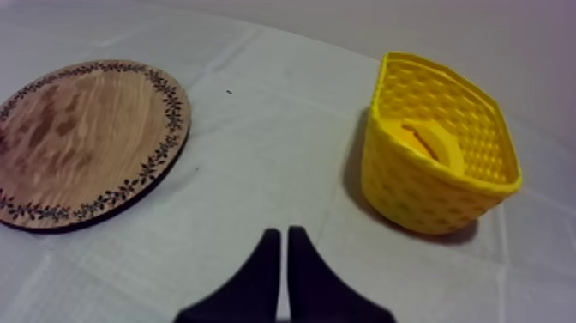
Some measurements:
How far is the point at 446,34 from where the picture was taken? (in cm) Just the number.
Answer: 54.9
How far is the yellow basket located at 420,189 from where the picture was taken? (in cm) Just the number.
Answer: 28.9
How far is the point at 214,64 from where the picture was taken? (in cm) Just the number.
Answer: 48.9
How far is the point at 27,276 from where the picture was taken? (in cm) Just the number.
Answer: 21.4
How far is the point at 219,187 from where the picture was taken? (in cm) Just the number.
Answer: 33.3
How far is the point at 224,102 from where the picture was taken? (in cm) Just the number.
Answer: 42.9
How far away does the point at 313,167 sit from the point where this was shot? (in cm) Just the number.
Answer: 37.8
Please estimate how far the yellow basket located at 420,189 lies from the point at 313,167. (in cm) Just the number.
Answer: 13.1
